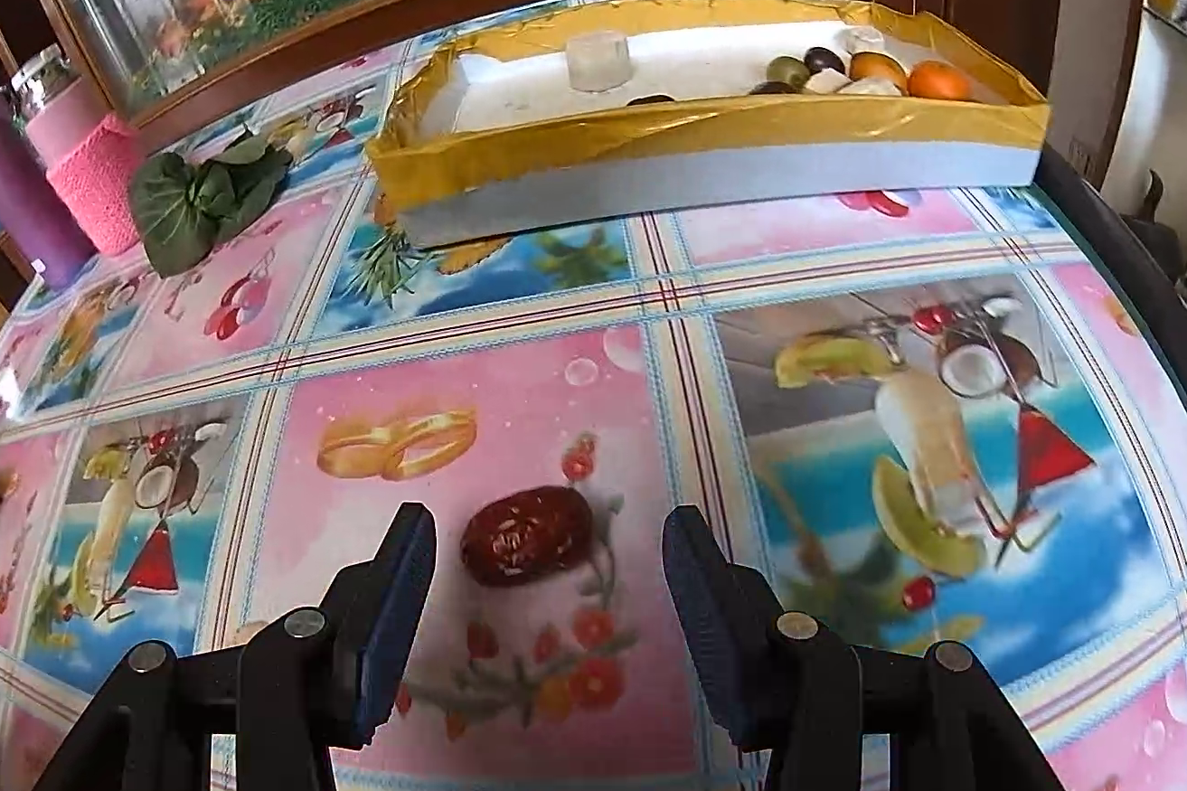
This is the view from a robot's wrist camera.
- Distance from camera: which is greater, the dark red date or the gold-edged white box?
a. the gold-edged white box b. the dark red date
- a
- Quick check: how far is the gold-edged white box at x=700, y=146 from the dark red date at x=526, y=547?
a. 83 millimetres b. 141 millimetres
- b
